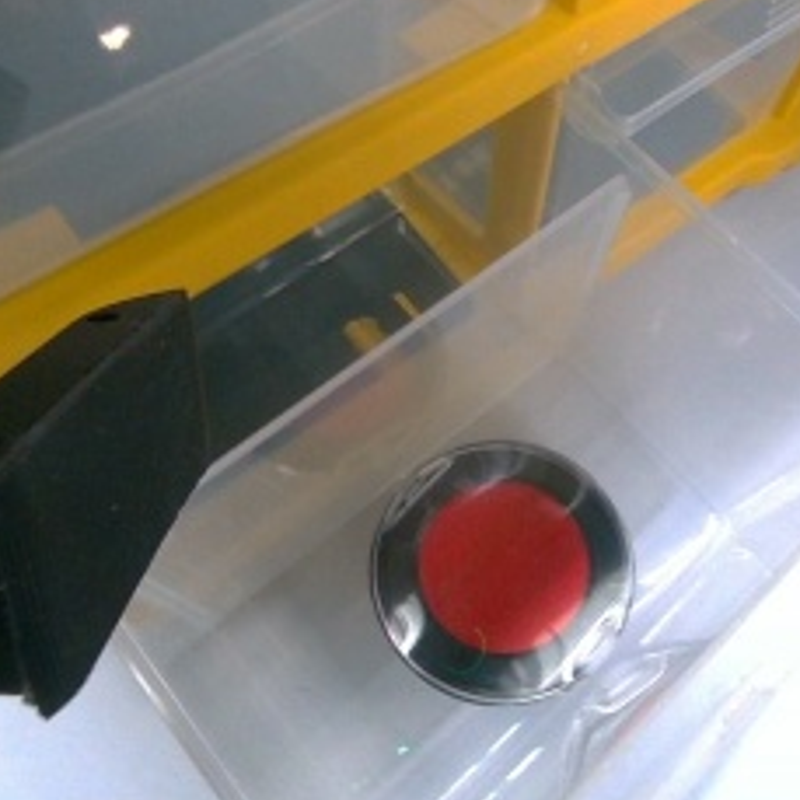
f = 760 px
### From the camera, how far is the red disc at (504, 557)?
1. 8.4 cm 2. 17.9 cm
2. 17.9 cm

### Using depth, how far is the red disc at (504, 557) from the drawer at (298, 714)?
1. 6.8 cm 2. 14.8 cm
1. 6.8 cm

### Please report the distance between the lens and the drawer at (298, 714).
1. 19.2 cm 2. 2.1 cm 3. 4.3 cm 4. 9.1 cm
1. 19.2 cm

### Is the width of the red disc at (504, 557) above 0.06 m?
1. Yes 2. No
2. No

